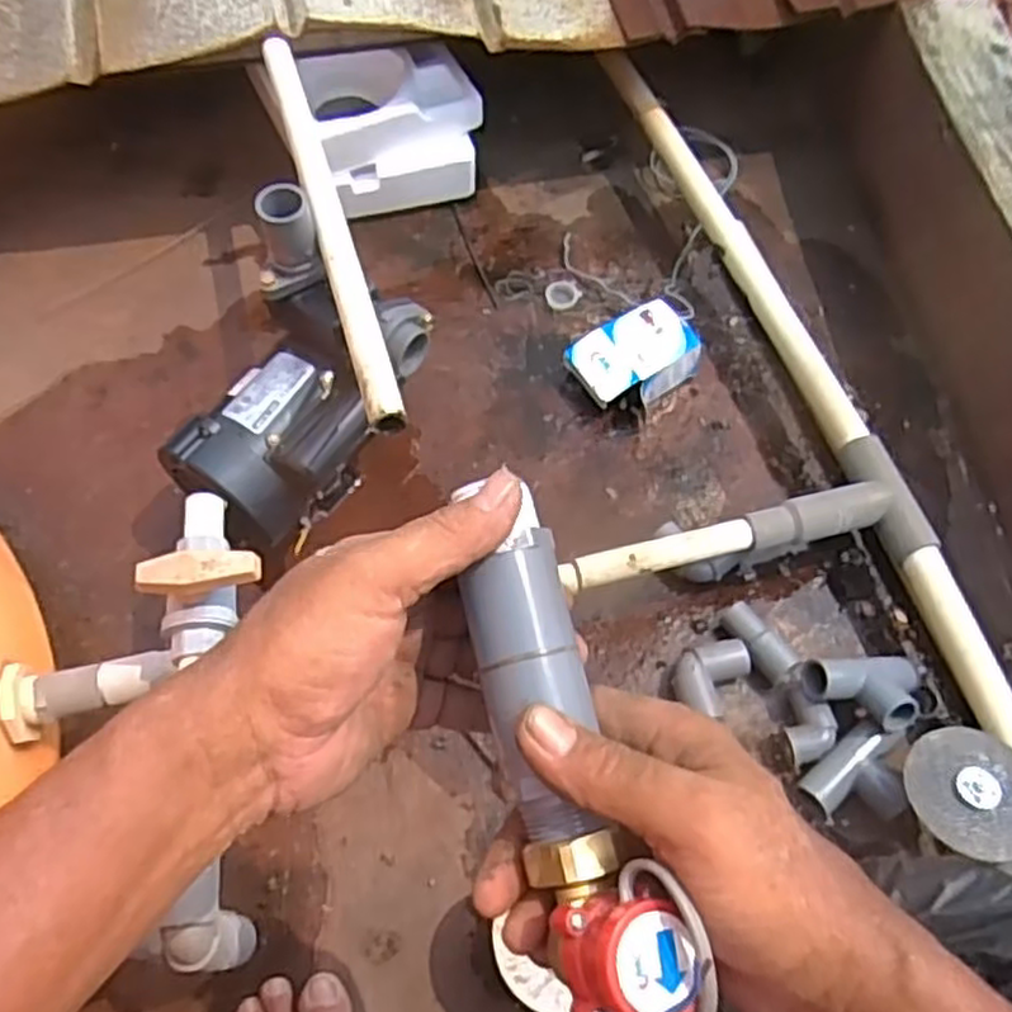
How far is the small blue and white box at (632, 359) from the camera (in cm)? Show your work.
Opposite edges: (585, 390), (688, 321)
Physical size ≈ 13.0 cm
Size in the image = sqrt((688 - 585)^2 + (390 - 321)^2) = 124 px
Focal length ≈ 880 px
Distance = focal length * physical size / size in the image = 880 * 13.0 / 124 = 92.3 cm
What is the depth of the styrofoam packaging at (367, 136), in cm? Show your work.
Opposite edges: (258, 96), (481, 96)
Physical size ≈ 25.5 cm
Size in the image = 481 - 258 = 223 px
Distance = focal length * physical size / size in the image = 880 * 25.5 / 223 = 100.6 cm
